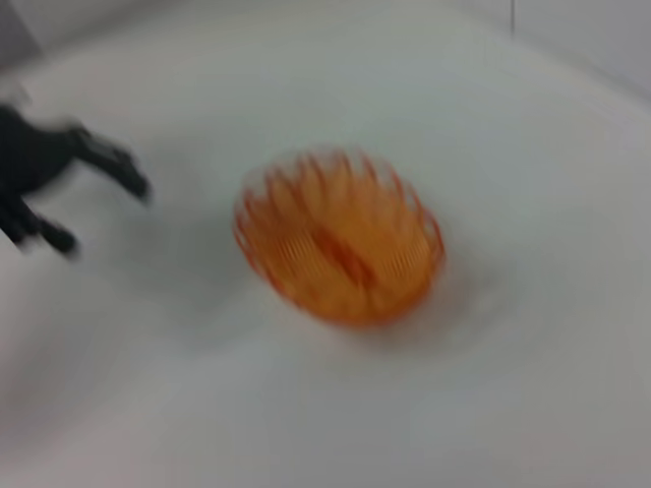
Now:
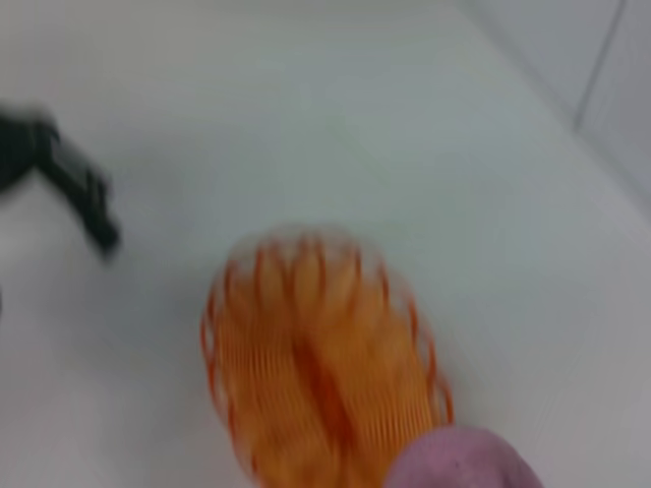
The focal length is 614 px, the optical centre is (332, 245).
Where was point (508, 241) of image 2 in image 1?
[470, 109]
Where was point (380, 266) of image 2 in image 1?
[365, 159]
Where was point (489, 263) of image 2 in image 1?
[458, 131]
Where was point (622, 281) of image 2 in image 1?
[571, 109]
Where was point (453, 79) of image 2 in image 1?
out of view
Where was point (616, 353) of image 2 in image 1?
[578, 165]
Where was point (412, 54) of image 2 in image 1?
out of view
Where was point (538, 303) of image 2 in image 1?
[505, 148]
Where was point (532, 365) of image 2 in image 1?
[510, 195]
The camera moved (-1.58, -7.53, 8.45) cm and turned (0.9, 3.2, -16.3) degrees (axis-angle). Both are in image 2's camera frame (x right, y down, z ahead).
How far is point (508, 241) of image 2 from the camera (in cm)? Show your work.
Same point in image 1: (470, 109)
Lens distortion: small
With the camera's turn undone = (470, 109) rotated by (-0.9, -3.2, 16.3) degrees = (465, 159)
Shift in y = 159 - 241 = -82 px
Pixels from centre = 159 - 245 = -86 px
Depth = (focal length * move down - pixels from centre * move ahead) / shift = (614 * (-7.53) - (-86) * 8.45) / (-82) = (-4623.42 - (-726.7)) / (-82) = -3896.72 / (-82) = 47.5 cm
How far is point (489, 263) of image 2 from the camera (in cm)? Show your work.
Same point in image 1: (458, 131)
Lens distortion: small
With the camera's turn undone = (458, 131) rotated by (-0.9, -3.2, 16.3) degrees = (448, 177)
Shift in y = 177 - 263 = -86 px
Pixels from centre = 177 - 245 = -68 px
Depth = (focal length * move down - pixels from centre * move ahead) / shift = (614 * (-7.53) - (-68) * 8.45) / (-86) = (-4623.42 - (-574.6)) / (-86) = -4048.82 / (-86) = 47.1 cm
